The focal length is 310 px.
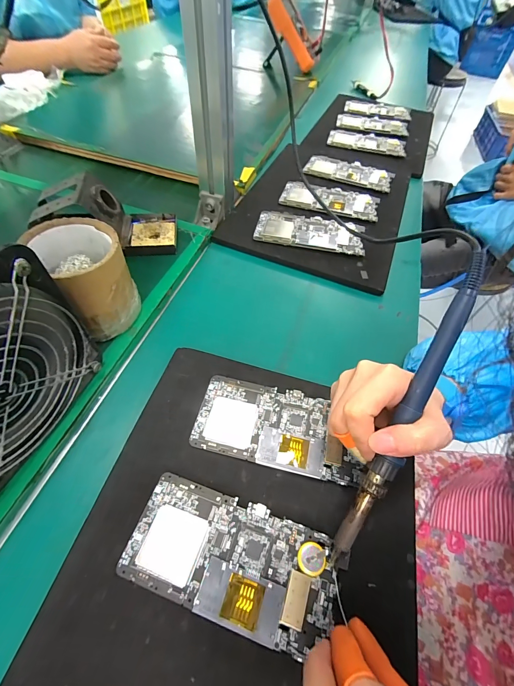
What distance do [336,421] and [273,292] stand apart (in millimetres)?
224

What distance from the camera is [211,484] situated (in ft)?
0.82

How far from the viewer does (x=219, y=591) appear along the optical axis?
208 millimetres

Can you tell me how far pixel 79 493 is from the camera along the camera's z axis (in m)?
0.26

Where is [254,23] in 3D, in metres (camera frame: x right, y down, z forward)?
(-0.010, -1.190, 1.139)

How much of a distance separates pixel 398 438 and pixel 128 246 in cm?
36.1

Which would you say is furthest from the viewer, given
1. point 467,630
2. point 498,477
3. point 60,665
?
point 498,477

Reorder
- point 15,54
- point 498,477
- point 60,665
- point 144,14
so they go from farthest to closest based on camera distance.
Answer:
point 144,14, point 15,54, point 498,477, point 60,665

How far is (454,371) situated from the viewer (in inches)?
10.86

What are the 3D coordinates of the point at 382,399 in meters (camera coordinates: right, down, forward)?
(0.083, 0.037, 0.203)

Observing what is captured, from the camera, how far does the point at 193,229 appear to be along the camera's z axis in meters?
0.43

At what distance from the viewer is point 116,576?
213 millimetres

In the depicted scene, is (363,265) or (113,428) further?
(363,265)

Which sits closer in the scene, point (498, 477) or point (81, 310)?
point (81, 310)

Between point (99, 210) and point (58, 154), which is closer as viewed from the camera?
point (99, 210)

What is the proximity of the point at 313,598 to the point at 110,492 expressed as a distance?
6.70 inches

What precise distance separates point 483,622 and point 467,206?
33.36 inches

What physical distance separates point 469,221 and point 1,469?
3.133 ft

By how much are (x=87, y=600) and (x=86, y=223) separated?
0.30 metres

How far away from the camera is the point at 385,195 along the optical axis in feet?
1.68

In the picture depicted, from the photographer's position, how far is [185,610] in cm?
20.5

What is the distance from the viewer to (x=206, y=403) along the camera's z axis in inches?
11.41

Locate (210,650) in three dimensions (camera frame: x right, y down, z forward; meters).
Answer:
(-0.030, 0.197, 0.196)
